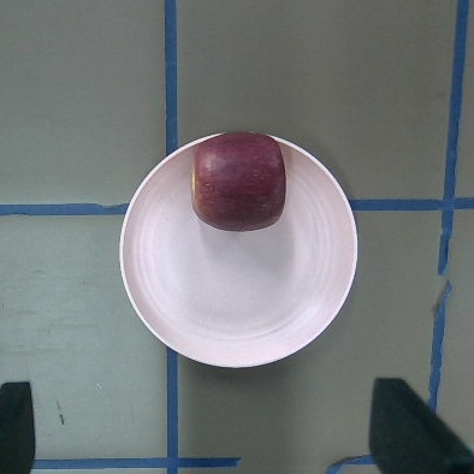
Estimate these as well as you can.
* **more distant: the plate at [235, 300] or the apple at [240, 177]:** plate
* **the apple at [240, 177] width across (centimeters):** 6.9
